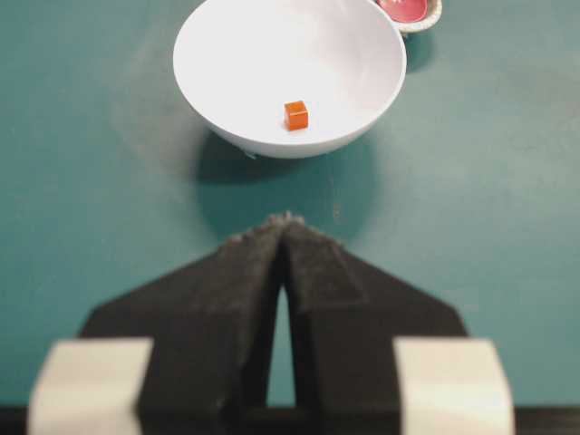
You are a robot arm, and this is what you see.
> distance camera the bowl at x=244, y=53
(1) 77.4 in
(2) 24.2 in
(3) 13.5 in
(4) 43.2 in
(3) 13.5 in
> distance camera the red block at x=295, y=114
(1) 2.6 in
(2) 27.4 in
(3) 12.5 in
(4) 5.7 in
(3) 12.5 in
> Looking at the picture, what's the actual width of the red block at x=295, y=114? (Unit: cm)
1.3 cm
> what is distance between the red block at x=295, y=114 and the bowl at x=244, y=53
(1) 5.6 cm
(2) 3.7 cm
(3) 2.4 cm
(1) 5.6 cm
